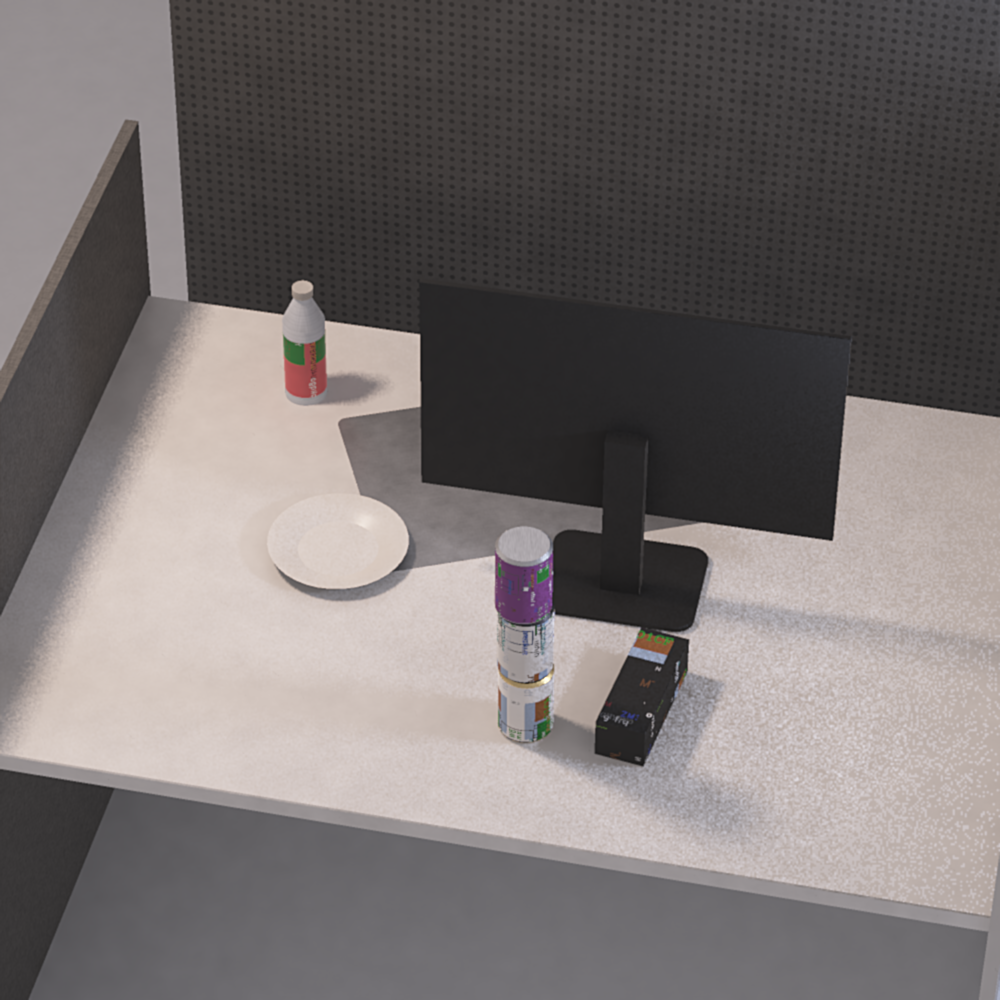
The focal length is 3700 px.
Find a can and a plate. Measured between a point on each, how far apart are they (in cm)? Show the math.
Can: at (523, 575), depth: about 470.5 cm
Plate: at (337, 541), depth: about 520.2 cm
Gap in the image plane: about 26.1 cm
Depth gap = 520.2 - 470.5 = 49.7 cm
Straight-line distance = sqrt(gap in the image plane^2 + depth gap^2) = sqrt(26.1^2 + 49.7^2) = 56.1 cm
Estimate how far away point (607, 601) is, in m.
5.105
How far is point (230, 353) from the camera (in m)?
5.515
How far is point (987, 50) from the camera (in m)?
5.304
